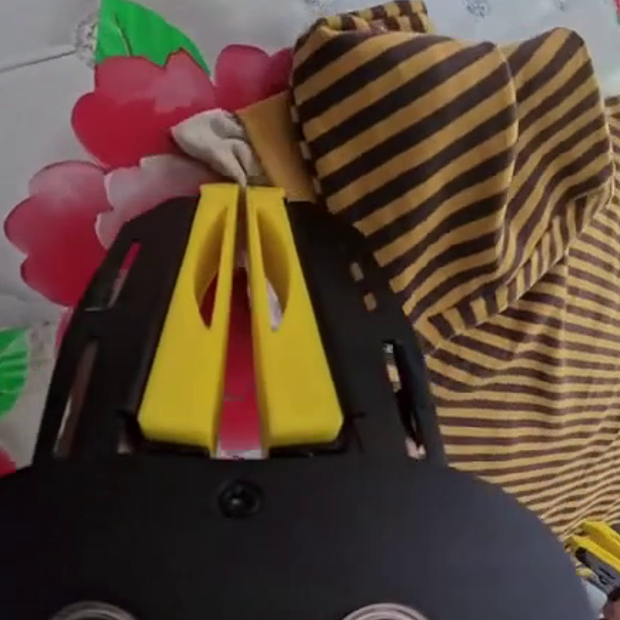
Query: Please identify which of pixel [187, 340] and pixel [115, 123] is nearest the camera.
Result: pixel [187, 340]
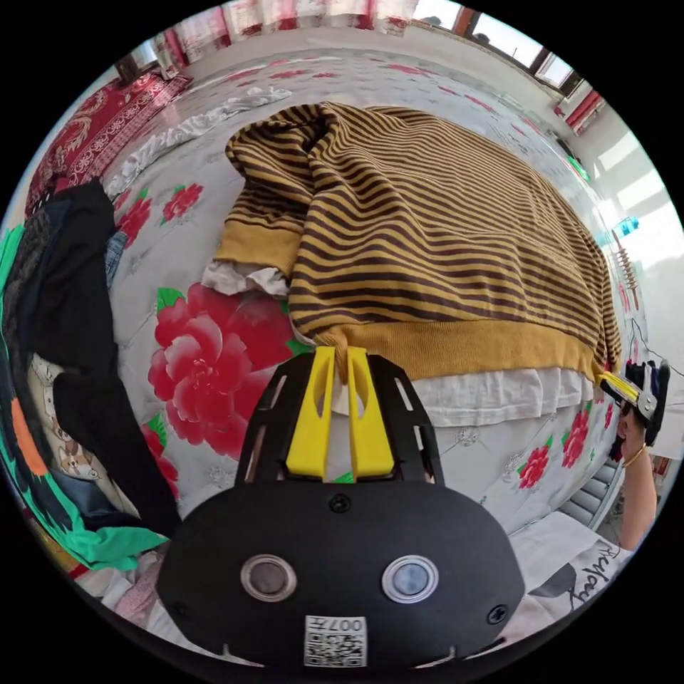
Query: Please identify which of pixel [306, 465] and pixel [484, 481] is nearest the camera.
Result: pixel [306, 465]
